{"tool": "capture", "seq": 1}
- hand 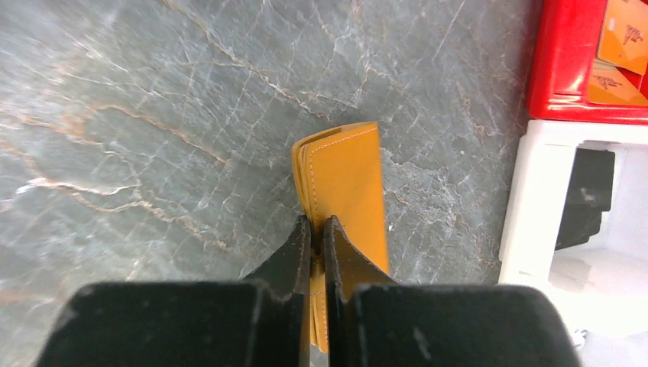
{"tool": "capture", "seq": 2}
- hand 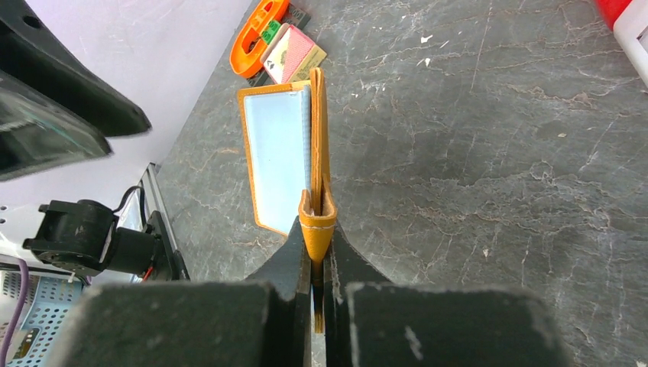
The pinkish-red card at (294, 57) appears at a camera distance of 0.39m.
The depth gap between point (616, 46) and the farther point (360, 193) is 0.09m.
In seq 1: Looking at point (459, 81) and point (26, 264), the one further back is point (459, 81).
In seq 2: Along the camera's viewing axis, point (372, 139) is 0.28m out.
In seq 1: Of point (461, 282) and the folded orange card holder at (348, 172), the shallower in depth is the folded orange card holder at (348, 172).
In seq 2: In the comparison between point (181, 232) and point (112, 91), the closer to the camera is point (112, 91).
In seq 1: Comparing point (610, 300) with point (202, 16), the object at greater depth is point (610, 300).
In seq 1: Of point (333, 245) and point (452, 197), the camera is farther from point (452, 197).
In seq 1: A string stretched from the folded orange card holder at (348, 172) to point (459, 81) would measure 0.12m.
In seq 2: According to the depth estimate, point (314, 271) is 0.09m from the camera.
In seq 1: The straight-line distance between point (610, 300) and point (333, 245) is 0.22m.
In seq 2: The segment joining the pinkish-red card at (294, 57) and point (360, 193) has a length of 0.21m.
